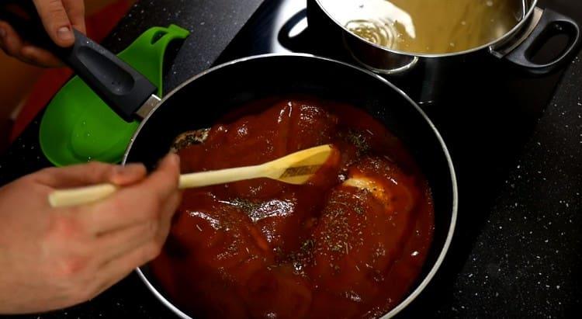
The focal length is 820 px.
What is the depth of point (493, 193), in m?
0.959
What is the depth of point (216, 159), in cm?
92.8
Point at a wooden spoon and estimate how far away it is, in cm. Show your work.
Position in the image: (269, 170)
Edges: (48, 198), (325, 161)
Size in pixels = √((325 - 48)² + (198 - 161)²) = 279 px
Real size ≈ 28.9 cm
Distance = focal length · real size / size in pixels = 820 · 28.9 / 279 = 84.9 cm
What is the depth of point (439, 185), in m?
0.915
